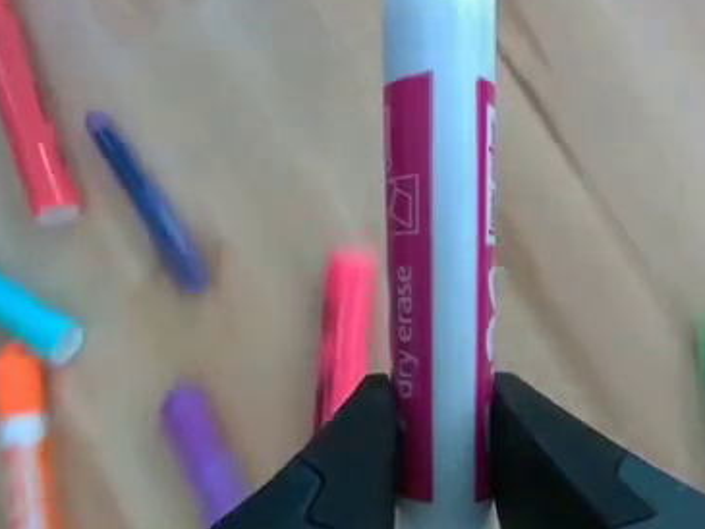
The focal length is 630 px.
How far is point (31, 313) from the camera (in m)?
0.25
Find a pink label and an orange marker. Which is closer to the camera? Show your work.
Pink label: at (406, 93), depth ≈ 8.9 cm
Orange marker: at (16, 375), depth ≈ 24.5 cm
Compare the depths: 8.9 < 24.5
Answer: pink label
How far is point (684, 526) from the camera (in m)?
0.06
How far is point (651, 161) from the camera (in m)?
0.24
